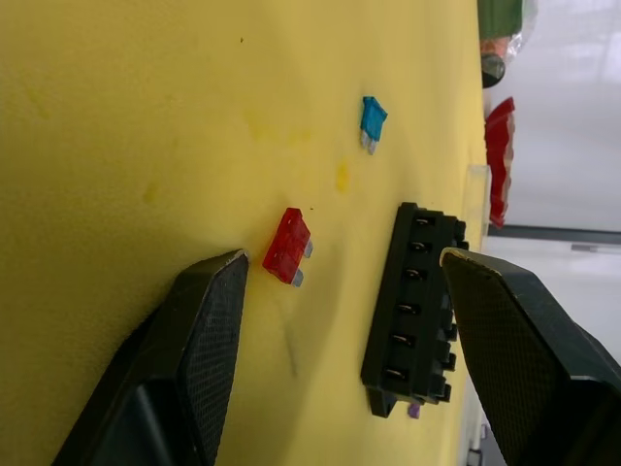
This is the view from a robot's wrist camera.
1. What's the range from the camera to the spot at pixel (458,289)?
91 millimetres
2. At what distance from the camera does the spot at pixel (264,283) appear?
104 millimetres
3. Let me check the distance from the spot at pixel (458,289) to the spot at pixel (201,26).
82 millimetres
4. distance camera the spot at pixel (201,26)
80 millimetres
